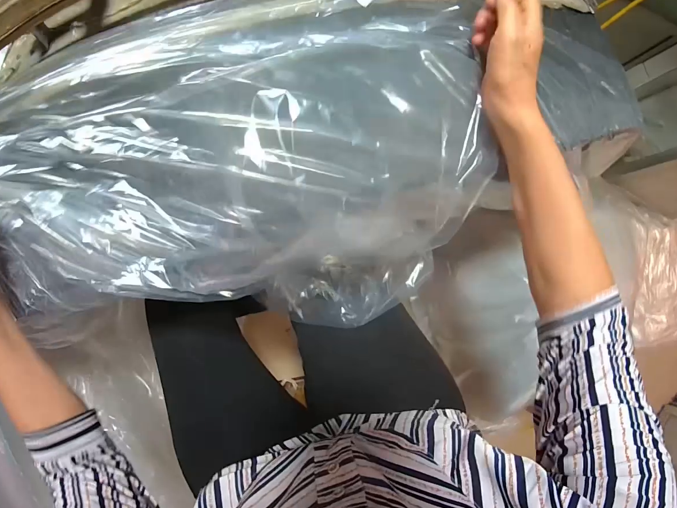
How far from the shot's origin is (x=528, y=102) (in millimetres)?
244

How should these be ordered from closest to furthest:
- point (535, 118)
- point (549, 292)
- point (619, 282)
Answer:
point (535, 118)
point (549, 292)
point (619, 282)

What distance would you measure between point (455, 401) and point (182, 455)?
41.3 cm

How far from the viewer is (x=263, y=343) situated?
95.4cm

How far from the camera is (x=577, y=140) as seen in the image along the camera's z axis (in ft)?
1.072

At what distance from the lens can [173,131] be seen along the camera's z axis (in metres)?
0.257

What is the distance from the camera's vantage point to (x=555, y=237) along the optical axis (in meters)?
0.266

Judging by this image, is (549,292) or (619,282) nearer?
(549,292)

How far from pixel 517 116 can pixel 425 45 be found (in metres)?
0.123

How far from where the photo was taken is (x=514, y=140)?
0.267 meters

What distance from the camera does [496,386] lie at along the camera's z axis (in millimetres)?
762

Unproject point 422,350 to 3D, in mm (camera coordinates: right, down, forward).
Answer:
(116, 136, 472)

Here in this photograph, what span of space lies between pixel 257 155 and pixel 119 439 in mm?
782

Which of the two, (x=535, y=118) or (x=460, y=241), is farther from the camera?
(x=460, y=241)

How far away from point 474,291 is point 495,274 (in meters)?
0.078

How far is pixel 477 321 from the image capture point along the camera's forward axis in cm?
83.7

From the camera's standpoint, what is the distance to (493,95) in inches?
10.18

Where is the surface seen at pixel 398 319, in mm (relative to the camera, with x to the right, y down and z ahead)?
(80, 88, 468)

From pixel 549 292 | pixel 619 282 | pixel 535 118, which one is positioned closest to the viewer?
pixel 535 118

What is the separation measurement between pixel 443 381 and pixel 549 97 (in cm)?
40.2

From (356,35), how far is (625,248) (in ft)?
3.274

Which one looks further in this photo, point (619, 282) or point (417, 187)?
point (619, 282)

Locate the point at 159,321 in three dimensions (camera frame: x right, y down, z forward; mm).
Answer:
(-253, 98, 448)
